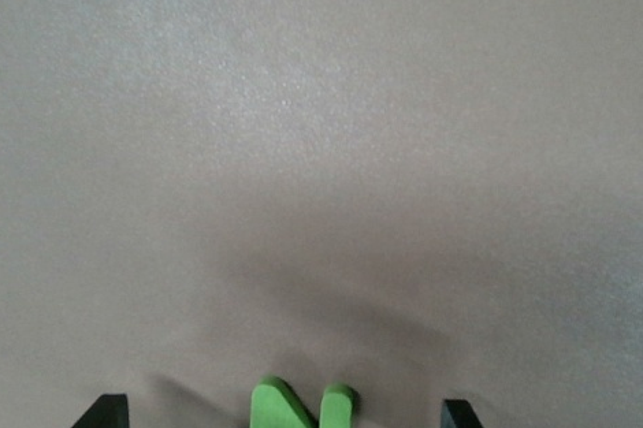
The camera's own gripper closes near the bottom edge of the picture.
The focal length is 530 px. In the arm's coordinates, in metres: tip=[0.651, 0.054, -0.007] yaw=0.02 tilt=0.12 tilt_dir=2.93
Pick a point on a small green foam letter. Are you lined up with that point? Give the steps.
Small green foam letter: pixel (279, 416)
Where the gripper would land: (285, 423)
Error right in the image ≈ 0.001 m
Error up in the image ≈ 0.007 m
Image right, in the arm's axes = (cos(yaw), sin(yaw)) = (cos(0.02), sin(0.02)) = (1.000, 0.020)
Image up, in the arm's axes = (-sin(yaw), cos(yaw)) = (-0.020, 1.000)
Move = error right × image right + error up × image up = 0.001 × (1.000, 0.020) + 0.007 × (-0.020, 1.000) = (0.001, 0.007) m
Target = tip + move = (0.651, 0.054) + (0.001, 0.007) = (0.652, 0.061) m
Length of the move = √(0.001² + 0.007²) = 0.007 m
Lined up (within 0.02 m)? 0.007 < 0.02, so yes
